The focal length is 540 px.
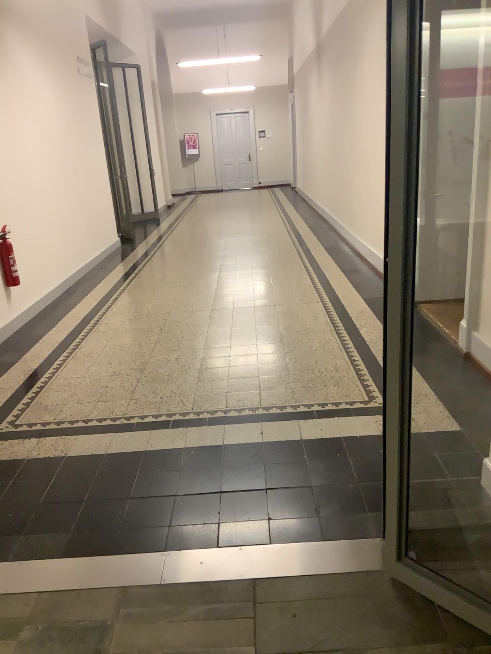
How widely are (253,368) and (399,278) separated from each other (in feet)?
7.24

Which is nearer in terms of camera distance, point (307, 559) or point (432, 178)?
point (307, 559)

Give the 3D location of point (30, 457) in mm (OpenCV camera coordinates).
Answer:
(-1087, 700, 2762)

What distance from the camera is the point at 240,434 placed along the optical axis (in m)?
2.84

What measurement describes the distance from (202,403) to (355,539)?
1370mm

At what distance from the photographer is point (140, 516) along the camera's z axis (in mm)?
2234

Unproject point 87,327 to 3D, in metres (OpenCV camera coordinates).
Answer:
(-1.38, 0.06, 4.77)

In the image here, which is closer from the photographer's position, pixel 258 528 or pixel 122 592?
pixel 122 592

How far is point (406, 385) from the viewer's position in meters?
1.61

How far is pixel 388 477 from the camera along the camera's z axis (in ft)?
5.65

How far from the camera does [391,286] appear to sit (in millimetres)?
1521

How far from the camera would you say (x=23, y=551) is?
6.83 ft

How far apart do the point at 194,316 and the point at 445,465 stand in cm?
331

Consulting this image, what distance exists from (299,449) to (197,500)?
23.6 inches

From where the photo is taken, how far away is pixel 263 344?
13.2ft

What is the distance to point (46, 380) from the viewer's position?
3.68 meters

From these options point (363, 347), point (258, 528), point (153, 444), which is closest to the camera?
point (258, 528)

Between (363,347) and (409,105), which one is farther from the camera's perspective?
(363,347)

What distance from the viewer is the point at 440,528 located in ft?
5.97

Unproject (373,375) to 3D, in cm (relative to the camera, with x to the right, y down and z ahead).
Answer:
(81, 35, 340)

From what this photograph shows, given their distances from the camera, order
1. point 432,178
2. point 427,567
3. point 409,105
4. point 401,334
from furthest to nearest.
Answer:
1. point 432,178
2. point 427,567
3. point 401,334
4. point 409,105

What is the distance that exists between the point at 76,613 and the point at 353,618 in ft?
2.95

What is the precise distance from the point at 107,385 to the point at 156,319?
1.34 meters
